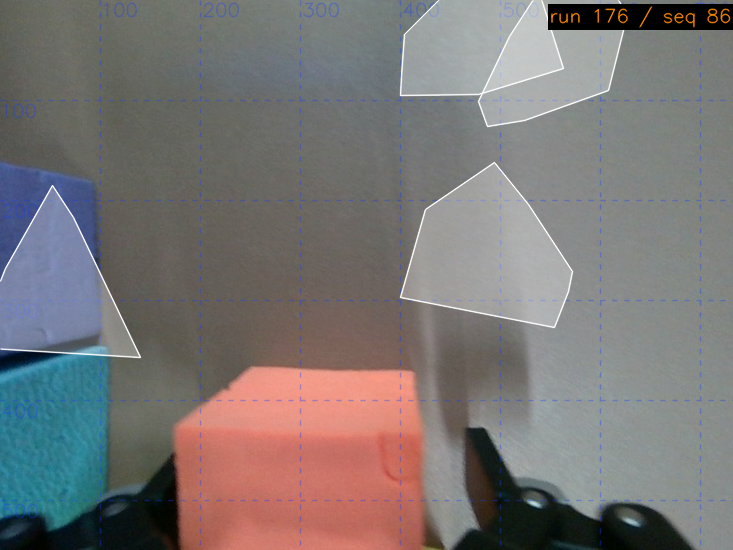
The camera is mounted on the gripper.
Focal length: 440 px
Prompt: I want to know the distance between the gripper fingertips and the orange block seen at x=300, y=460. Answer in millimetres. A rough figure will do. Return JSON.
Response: {"result_mm": 62}

